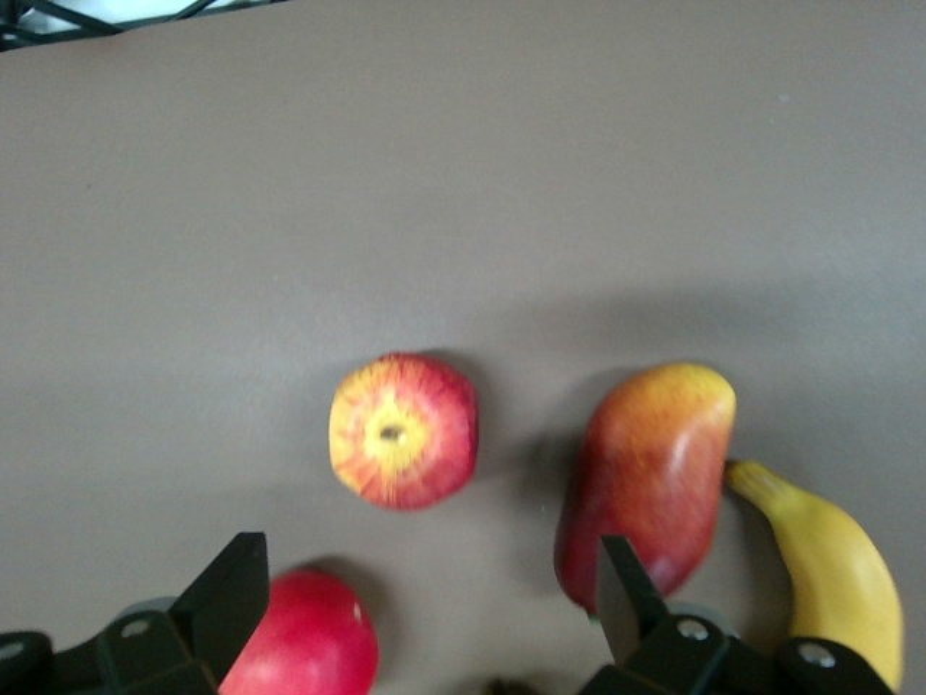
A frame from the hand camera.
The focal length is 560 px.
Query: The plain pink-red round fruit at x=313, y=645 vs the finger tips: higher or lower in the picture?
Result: Lower.
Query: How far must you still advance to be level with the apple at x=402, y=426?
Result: 73 mm.
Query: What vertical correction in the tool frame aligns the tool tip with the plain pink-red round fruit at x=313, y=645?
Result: 73 mm down.
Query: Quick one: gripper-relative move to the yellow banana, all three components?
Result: 178 mm right, 54 mm down, 77 mm forward.
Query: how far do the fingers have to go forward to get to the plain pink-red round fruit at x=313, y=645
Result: 75 mm.
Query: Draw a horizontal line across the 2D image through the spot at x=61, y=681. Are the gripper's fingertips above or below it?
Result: Above.
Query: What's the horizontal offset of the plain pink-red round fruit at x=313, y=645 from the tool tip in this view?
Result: 58 mm left.
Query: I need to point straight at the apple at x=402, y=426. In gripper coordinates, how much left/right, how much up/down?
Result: 17 mm left, 26 mm up.
